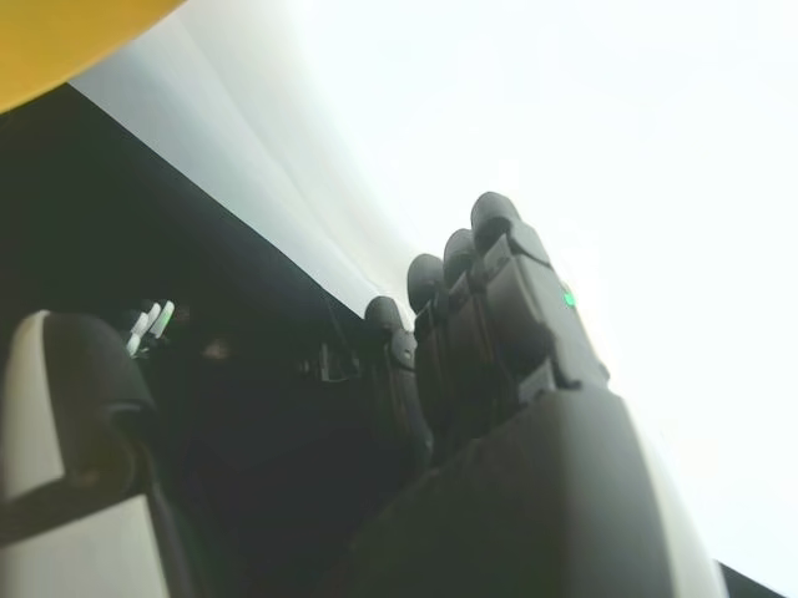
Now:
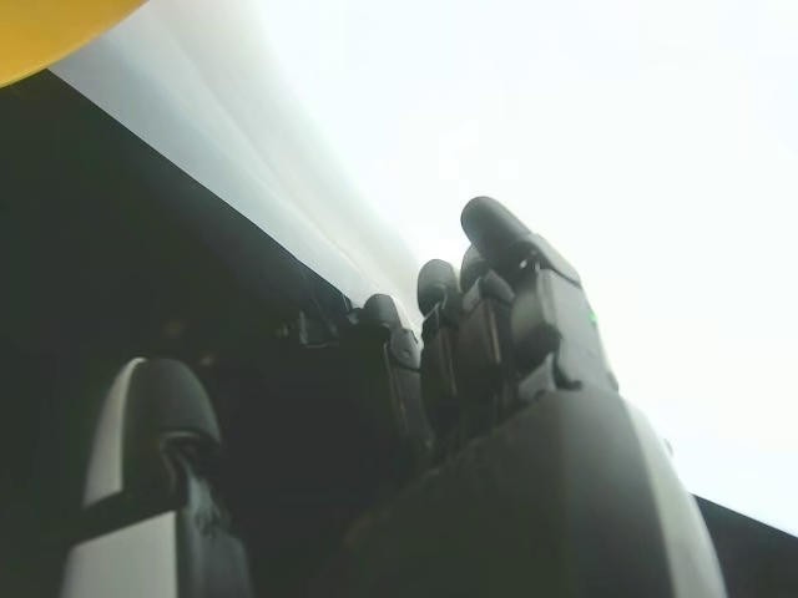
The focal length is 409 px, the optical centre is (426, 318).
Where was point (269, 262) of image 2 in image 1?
[293, 291]
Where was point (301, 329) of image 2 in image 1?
[322, 363]
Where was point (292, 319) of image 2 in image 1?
[313, 352]
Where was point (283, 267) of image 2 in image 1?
[307, 296]
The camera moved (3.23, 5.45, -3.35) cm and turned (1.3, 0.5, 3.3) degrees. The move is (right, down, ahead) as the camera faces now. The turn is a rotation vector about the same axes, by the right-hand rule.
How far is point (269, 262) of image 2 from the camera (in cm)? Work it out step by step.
Match in image 1: (293, 291)
Lens distortion: small
Without the rotation = (293, 291) rotated by (-1.3, -0.5, -3.3) degrees = (288, 308)
Shift in y = 308 − 262 = 46 px
Pixels from centre = 308 − 318 = -10 px
Depth = (focal length × move down − pixels from centre × move ahead) / shift = (409 × 5.45 − (-10) × (-3.35)) / 46 = (2229.05 − 33.5) / 46 = 2195.55 / 46 = 47.7 cm
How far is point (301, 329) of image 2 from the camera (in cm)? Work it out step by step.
Match in image 1: (322, 363)
Lens distortion: small
Without the rotation = (322, 363) rotated by (-1.3, -0.5, -3.3) degrees = (321, 379)
Shift in y = 379 − 329 = 50 px
Pixels from centre = 379 − 318 = 61 px
Depth = (focal length × move down − pixels from centre × move ahead) / shift = (409 × 5.45 − 61 × (-3.35)) / 50 = (2229.05 − (-204.35)) / 50 = 2433.4 / 50 = 48.7 cm
